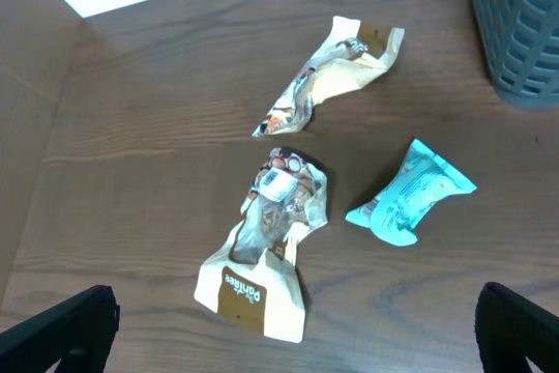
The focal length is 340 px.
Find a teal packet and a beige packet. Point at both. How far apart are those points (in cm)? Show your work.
Teal packet: pixel (429, 180), depth ≈ 35.4 cm
Beige packet: pixel (248, 289), depth ≈ 37.8 cm
Difference across the image ≈ 22.7 cm
Depth difference = 37.8 − 35.4 = 2.4 cm
Distance = √(difference across the image² + depth difference²) = √(22.7² + 2.4²) = 22.8 cm
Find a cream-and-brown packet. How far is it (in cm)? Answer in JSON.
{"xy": [354, 56], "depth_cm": 41.4}
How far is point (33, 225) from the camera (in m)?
0.57
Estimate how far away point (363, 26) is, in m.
0.46
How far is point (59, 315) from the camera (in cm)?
7.0
